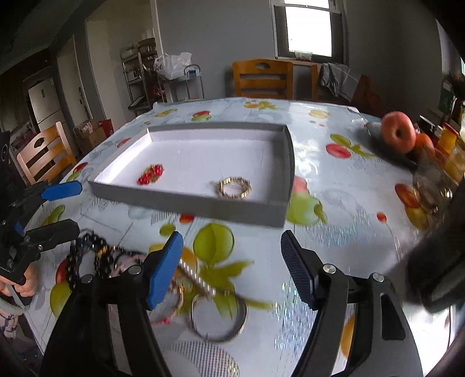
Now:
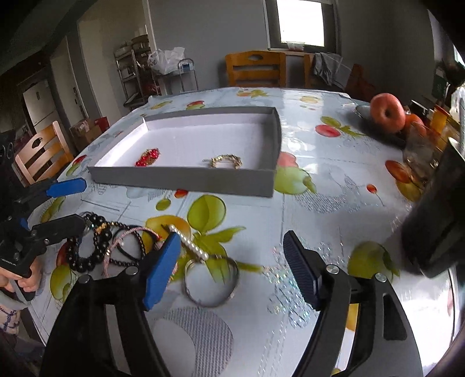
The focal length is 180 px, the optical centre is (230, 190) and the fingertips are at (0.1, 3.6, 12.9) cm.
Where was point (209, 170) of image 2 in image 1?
[217, 199]
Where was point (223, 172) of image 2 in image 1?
[233, 203]
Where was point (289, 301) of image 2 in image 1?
[295, 337]
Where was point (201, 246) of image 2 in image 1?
[208, 281]
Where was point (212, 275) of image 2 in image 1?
[220, 311]
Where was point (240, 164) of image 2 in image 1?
[250, 189]
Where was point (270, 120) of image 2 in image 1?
[281, 138]
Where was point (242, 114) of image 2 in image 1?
[251, 131]
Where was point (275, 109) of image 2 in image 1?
[286, 127]
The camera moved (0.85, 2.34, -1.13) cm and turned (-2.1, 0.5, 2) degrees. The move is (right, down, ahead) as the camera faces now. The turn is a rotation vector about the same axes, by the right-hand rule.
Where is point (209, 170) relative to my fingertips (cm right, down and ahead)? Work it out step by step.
Same point in image 1: (217, 199)
Lens distortion: small
Corrected for the turn = (217, 199) rotated by (2.1, -0.5, -2) degrees = (216, 193)
Shift in y = 193 - 170 = 23 px
Pixels from centre = 193 - 190 = 3 px
Depth = (focal length * move down - pixels from centre * move ahead) / shift = (180 * 2.34 - 3 * (-1.13)) / 23 = (421.2 - (-3.39)) / 23 = 424.59 / 23 = 18.5 cm
Right of the camera = (x - centre x) * depth / focal length = (209 - 230) * 18.5 / 180 = -2.2 cm
Down from the camera = (y - centre y) * depth / focal length = (170 - 190) * 18.5 / 180 = -2.1 cm
From the fingertips = (right, down, depth) - fingertips = (-2.2, -2.1, 18.5) - (0.1, 3.6, 12.9) = (-2.3, -5.7, 5.6) cm
Would closing now pinch that exact spot? no
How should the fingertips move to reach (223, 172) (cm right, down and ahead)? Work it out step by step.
Same point in image 1: (233, 203)
Lens distortion: small
Corrected for the turn = (233, 203) rotated by (2.1, -0.5, -2) degrees = (232, 196)
Shift in y = 196 - 172 = 24 px
Pixels from centre = 196 - 190 = 6 px
Depth = (focal length * move down - pixels from centre * move ahead) / shift = (180 * 2.34 - 6 * (-1.13)) / 24 = (421.2 - (-6.78)) / 24 = 427.98 / 24 = 17.8 cm
Right of the camera = (x - centre x) * depth / focal length = (223 - 230) * 17.8 / 180 = -0.7 cm
Down from the camera = (y - centre y) * depth / focal length = (172 - 190) * 17.8 / 180 = -1.8 cm
From the fingertips = (right, down, depth) - fingertips = (-0.7, -1.8, 17.8) - (0.1, 3.6, 12.9) = (-0.8, -5.4, 4.9) cm
Would closing now pinch that exact spot? no
